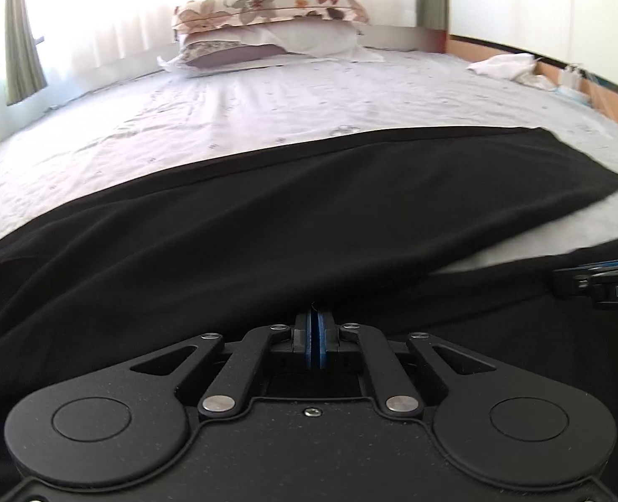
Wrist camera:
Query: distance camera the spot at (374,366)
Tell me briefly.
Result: Maybe 0.077 m.
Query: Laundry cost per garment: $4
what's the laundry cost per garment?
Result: $4
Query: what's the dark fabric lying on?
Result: a bed with a pale sheet
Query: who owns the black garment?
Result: can't tell from the photo
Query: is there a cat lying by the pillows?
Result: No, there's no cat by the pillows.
